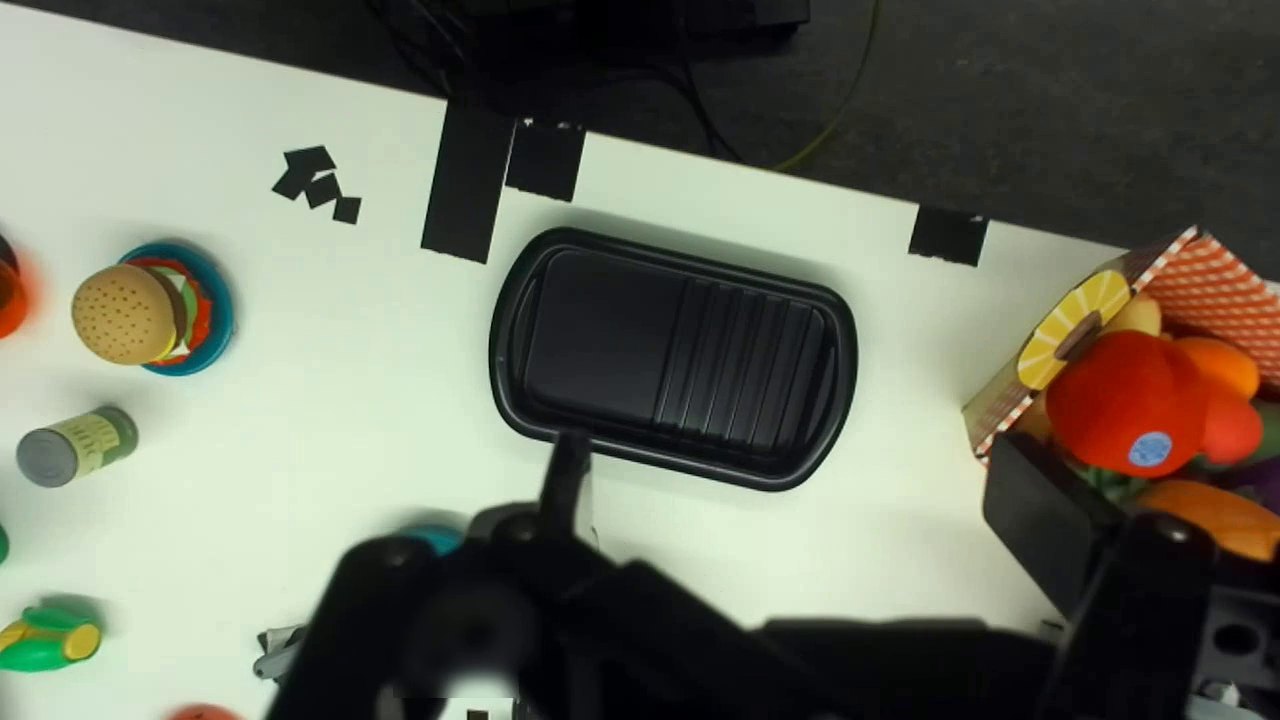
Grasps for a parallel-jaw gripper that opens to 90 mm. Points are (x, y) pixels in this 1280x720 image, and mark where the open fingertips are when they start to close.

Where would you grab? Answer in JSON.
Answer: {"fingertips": [[643, 362], [692, 376]]}

